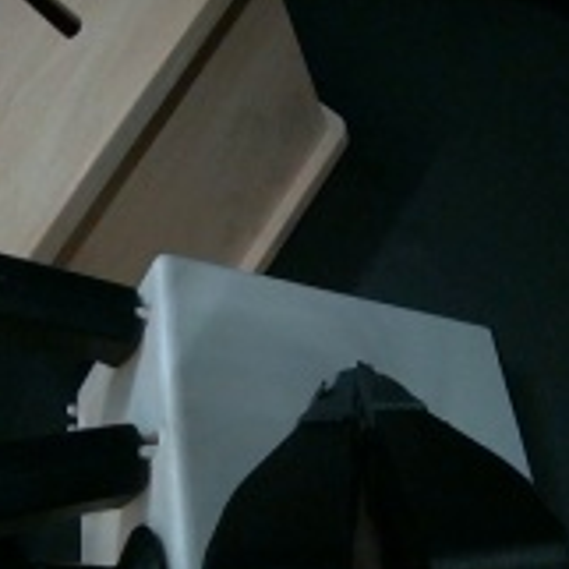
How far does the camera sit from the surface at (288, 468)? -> 9.4 centimeters.
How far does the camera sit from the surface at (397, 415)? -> 10.9 centimeters.
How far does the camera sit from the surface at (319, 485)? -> 8.8 centimeters.
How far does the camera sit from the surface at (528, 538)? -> 7.1 centimeters.
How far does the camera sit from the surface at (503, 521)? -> 7.4 centimeters.
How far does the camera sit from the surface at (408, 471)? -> 9.0 centimeters.
